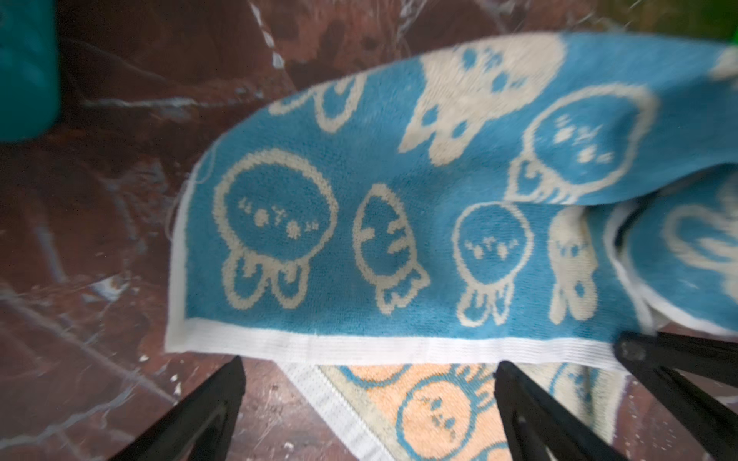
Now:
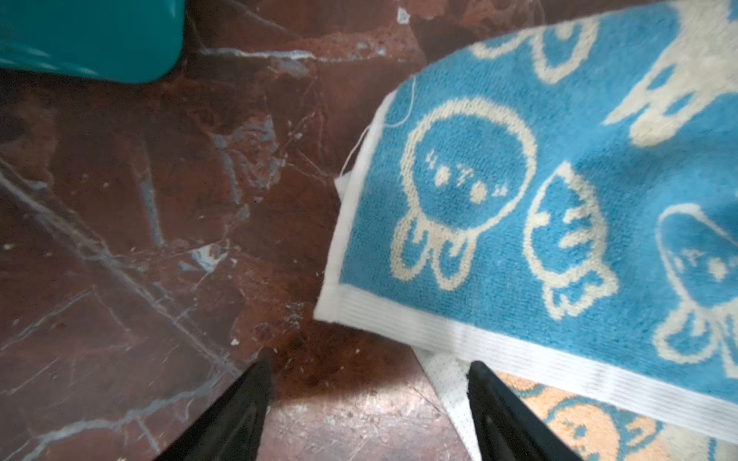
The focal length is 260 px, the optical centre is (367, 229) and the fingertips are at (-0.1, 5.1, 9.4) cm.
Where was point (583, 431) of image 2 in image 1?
[439, 402]
